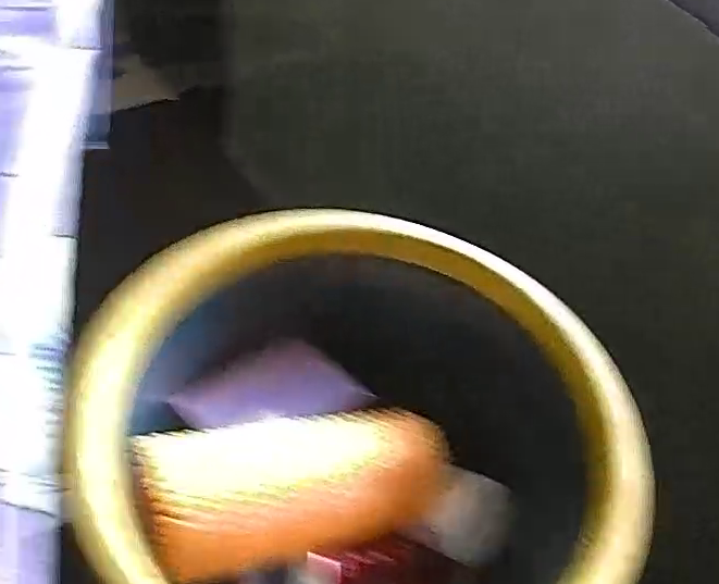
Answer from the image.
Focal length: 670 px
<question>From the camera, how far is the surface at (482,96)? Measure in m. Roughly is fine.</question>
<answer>About 0.67 m.</answer>
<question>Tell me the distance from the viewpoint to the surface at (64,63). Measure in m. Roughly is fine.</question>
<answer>About 0.32 m.</answer>
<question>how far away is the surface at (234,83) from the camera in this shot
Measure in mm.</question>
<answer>About 1175 mm.</answer>
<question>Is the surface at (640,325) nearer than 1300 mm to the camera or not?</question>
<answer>Yes.</answer>
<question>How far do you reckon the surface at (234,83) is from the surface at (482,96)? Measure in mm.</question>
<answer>About 635 mm.</answer>
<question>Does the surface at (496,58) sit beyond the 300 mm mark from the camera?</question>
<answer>Yes.</answer>
